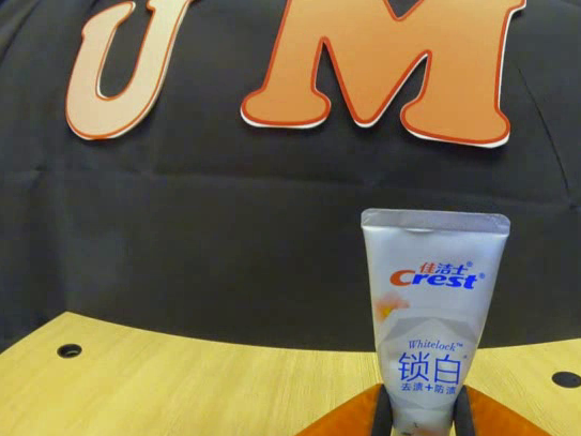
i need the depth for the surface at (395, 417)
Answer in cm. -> 11.3 cm
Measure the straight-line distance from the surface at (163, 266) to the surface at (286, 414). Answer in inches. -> 13.4 in
